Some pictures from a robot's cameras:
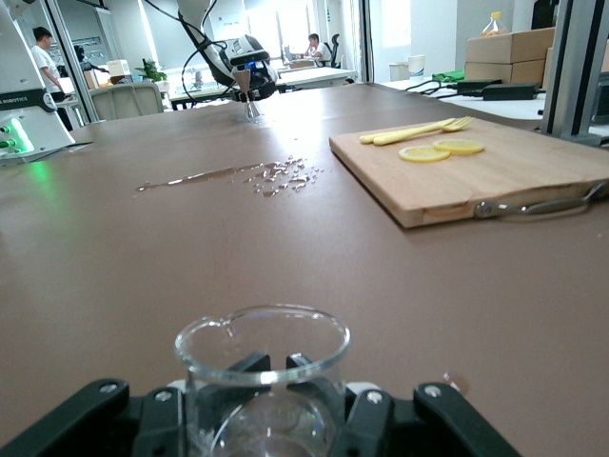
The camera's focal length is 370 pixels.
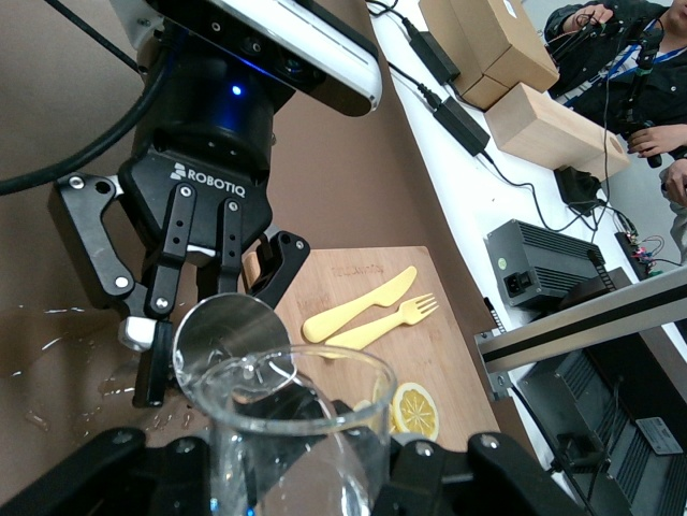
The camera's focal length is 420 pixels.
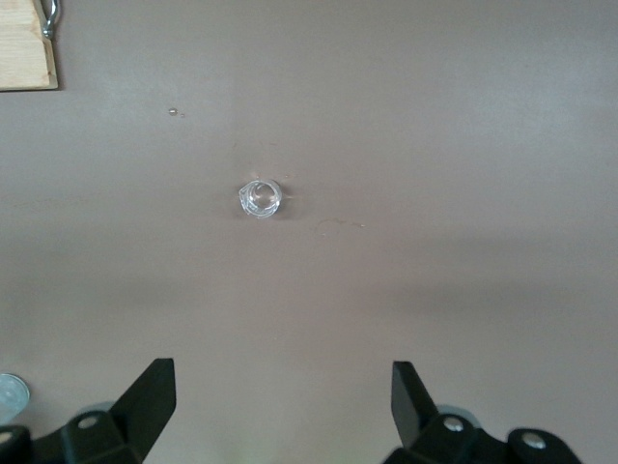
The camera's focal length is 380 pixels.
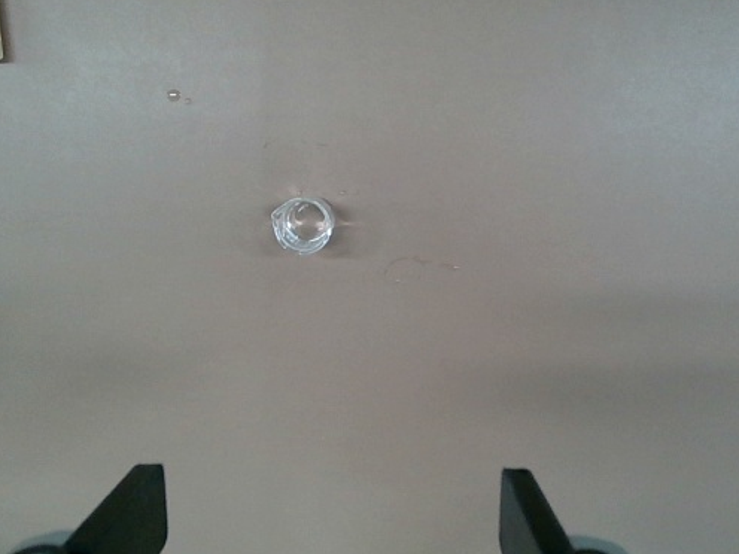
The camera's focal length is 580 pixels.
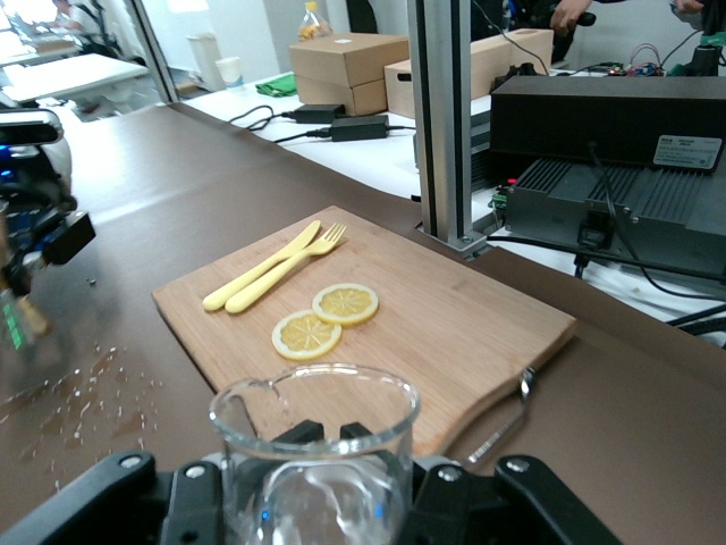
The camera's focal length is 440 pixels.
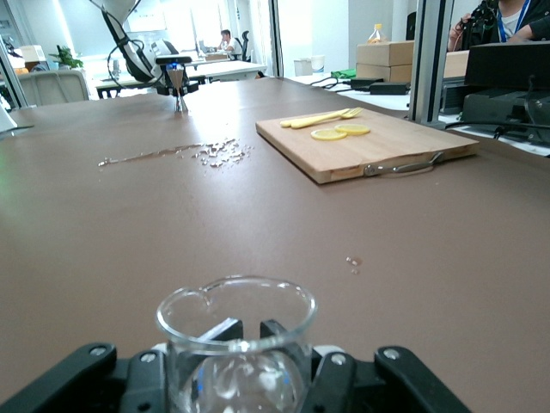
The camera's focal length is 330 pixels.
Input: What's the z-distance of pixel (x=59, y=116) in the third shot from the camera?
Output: 0.515 meters
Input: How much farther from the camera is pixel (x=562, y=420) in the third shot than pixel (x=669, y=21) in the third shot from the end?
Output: 0.093 meters
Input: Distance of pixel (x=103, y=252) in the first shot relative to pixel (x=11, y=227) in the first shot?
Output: 0.194 meters
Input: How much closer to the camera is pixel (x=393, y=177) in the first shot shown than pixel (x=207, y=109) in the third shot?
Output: 0.135 meters
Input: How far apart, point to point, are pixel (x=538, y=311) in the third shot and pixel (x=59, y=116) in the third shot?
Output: 0.747 meters
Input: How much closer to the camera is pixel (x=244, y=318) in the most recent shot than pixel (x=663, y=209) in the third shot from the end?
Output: 0.356 meters
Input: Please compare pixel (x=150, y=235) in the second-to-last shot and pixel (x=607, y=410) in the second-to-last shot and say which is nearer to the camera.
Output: pixel (x=607, y=410) in the second-to-last shot
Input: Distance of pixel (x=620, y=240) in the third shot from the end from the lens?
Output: 0.540 meters
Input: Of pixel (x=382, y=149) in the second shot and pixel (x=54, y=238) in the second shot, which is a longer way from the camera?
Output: pixel (x=382, y=149) in the second shot
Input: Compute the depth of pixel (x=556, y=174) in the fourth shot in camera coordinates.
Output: 0.531 meters
